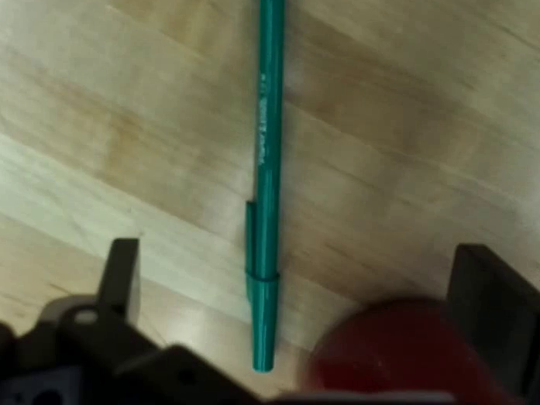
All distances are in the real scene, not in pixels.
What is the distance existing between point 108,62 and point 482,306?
0.126m

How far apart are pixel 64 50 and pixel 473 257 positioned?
0.428 ft

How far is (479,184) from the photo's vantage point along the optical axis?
0.678 ft

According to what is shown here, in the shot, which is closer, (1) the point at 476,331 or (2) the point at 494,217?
(1) the point at 476,331

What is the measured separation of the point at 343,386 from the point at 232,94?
10.2cm

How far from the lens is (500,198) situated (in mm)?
210

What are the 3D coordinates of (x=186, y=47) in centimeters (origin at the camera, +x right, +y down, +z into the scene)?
(-2.6, -4.8, 17.3)

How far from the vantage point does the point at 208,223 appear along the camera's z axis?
197 mm

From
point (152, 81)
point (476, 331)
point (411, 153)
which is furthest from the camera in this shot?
point (411, 153)

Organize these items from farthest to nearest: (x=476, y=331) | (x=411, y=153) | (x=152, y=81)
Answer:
1. (x=411, y=153)
2. (x=152, y=81)
3. (x=476, y=331)

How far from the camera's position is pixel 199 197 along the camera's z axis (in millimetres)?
192

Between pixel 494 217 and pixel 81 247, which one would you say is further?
pixel 494 217

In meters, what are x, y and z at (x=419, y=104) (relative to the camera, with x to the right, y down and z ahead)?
(0.048, -0.032, 0.192)

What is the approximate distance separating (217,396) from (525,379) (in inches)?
3.25

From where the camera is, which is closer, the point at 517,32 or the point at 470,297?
the point at 470,297

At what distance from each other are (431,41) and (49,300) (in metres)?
0.156

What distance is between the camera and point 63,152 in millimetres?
179

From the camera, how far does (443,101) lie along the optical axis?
193 mm

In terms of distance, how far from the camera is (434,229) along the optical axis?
0.211m

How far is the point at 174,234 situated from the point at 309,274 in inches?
2.03

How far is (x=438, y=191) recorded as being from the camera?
0.674 feet

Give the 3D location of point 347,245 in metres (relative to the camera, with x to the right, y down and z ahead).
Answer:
(0.027, 0.015, 0.208)

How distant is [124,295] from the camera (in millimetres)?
121
